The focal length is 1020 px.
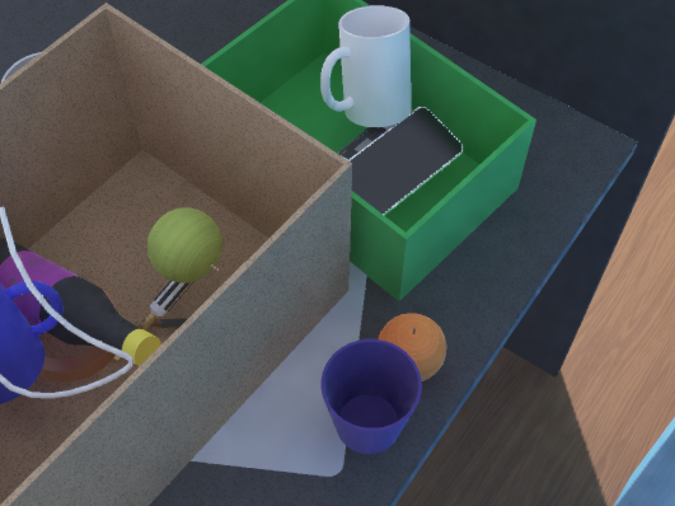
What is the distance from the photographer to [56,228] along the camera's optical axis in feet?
3.610

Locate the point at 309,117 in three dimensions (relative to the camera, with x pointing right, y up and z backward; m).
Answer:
(-0.032, 0.157, -1.184)

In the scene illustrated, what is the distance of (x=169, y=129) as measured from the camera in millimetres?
1069

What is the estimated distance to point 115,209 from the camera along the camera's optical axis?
111.4 centimetres

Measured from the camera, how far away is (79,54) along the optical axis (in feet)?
3.211

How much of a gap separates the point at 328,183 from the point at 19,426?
0.391m

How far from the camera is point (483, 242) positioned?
1.098 meters

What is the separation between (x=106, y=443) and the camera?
2.593 feet

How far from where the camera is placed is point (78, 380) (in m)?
1.006

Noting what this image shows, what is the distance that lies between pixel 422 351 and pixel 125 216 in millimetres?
368

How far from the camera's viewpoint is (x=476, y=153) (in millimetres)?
1141

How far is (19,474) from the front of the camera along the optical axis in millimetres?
954

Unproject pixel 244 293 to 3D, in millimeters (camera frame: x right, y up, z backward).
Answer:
(-77, -33, -846)

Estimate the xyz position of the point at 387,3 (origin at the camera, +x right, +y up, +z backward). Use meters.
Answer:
(0.069, 0.349, -1.429)
